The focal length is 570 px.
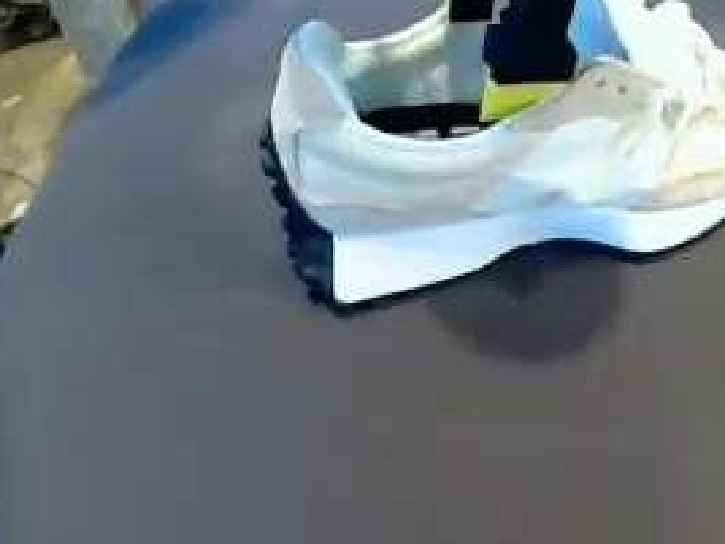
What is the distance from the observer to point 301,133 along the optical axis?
0.744 ft

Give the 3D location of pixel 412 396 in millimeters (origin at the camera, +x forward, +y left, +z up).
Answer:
(250, -22, -56)

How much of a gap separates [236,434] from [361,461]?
0.204 feet

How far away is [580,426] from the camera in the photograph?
229 millimetres

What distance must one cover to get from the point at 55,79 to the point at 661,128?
2.398 m

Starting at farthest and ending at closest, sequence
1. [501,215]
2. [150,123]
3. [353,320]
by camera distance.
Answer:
[150,123] → [353,320] → [501,215]

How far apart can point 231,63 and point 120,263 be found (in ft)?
0.601

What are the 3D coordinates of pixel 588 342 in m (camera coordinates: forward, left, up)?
(0.249, -0.105, -0.031)

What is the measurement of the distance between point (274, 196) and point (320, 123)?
0.113 m

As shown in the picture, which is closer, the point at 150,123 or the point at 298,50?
the point at 298,50

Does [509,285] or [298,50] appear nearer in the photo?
[298,50]

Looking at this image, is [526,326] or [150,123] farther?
[150,123]

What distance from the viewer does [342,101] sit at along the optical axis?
0.722 ft

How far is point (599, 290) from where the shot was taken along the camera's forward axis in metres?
0.263

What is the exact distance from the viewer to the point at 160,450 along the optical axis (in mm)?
258

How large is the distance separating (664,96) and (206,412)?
9.99 inches

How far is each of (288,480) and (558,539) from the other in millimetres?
121

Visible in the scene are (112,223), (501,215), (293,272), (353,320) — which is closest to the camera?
(501,215)

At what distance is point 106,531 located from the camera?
24.1 cm

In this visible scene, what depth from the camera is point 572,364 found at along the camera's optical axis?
24.5 centimetres

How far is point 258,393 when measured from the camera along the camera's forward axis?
26.5 centimetres

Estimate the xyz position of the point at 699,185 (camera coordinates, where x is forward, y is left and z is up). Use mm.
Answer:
(235, -156, 48)

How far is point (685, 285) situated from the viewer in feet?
0.842
